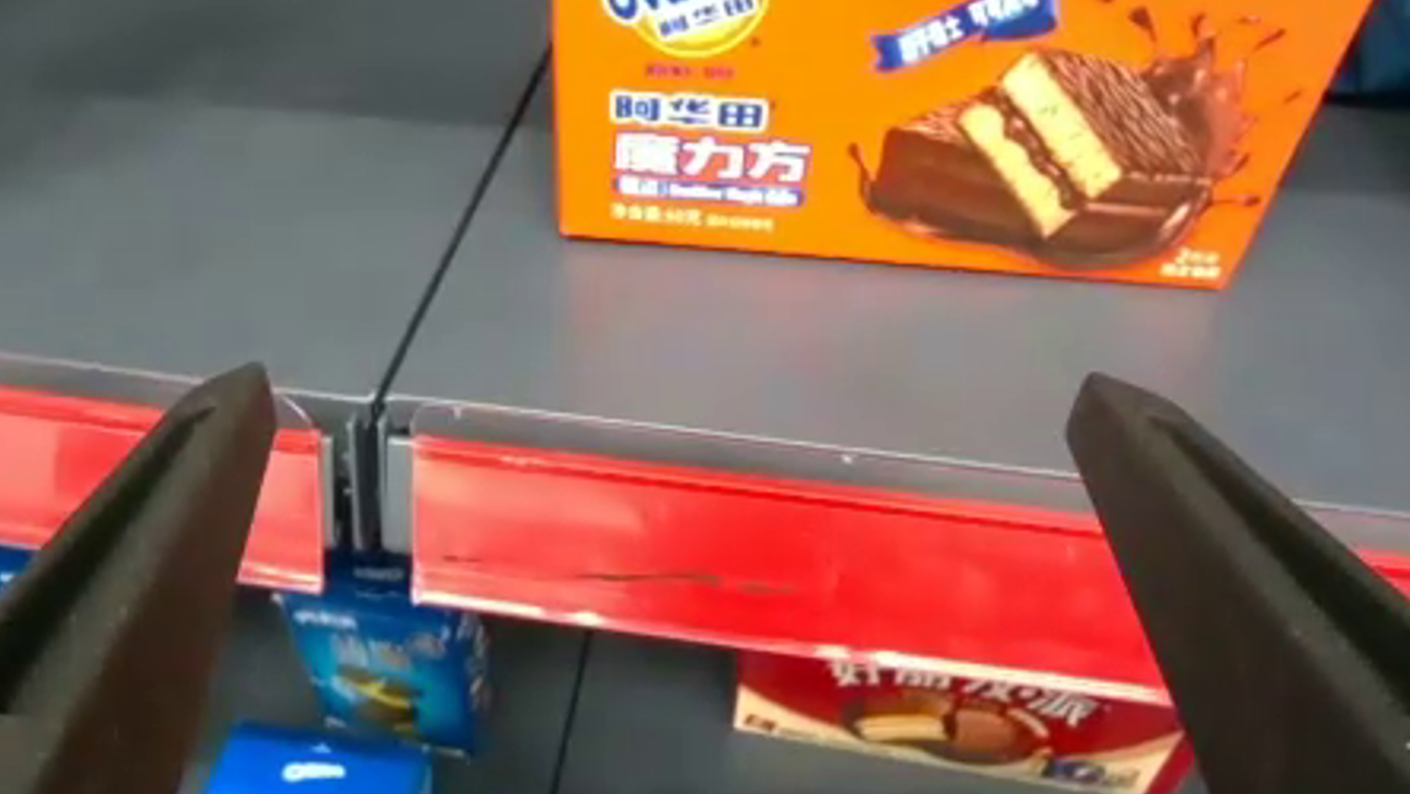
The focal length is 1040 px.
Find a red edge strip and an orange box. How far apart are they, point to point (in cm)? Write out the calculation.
Red edge strip: at (633, 547), depth ≈ 24.4 cm
Orange box: at (916, 65), depth ≈ 25.1 cm
Offset across the image ≈ 13.5 cm
Depth offset = 25.1 - 24.4 = 0.7 cm
Straight-line distance = √(offset across the image² + depth offset²) = √(13.5² + 0.7²) = 13.5 cm
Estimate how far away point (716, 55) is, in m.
0.252
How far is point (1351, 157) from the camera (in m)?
0.328
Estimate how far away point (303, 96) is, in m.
0.355
